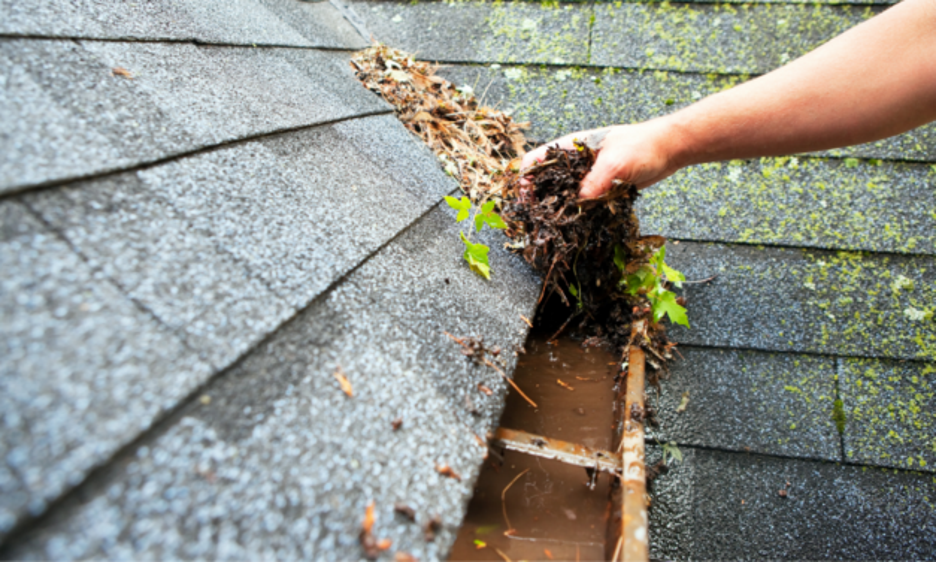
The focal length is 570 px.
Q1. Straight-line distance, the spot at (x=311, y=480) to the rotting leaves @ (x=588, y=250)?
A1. 14.4 inches.

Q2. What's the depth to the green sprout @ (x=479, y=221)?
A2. 21.8 inches.

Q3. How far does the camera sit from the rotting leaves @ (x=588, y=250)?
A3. 22.4 inches.

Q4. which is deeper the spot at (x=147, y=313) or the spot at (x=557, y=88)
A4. The spot at (x=557, y=88).

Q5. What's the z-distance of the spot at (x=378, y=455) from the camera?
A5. 12.6 inches.

